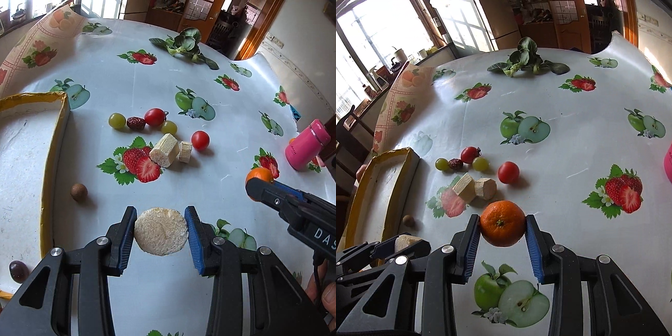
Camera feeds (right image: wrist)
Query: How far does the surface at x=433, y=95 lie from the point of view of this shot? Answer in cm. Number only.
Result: 41.0
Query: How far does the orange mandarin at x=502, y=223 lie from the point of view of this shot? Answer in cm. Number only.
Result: 10.3
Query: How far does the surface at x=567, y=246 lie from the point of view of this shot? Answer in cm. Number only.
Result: 15.4
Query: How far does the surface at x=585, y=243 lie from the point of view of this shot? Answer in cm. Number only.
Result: 14.8
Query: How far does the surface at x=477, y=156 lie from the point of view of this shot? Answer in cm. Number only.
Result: 26.2
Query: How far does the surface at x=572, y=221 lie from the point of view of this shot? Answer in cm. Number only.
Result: 17.0
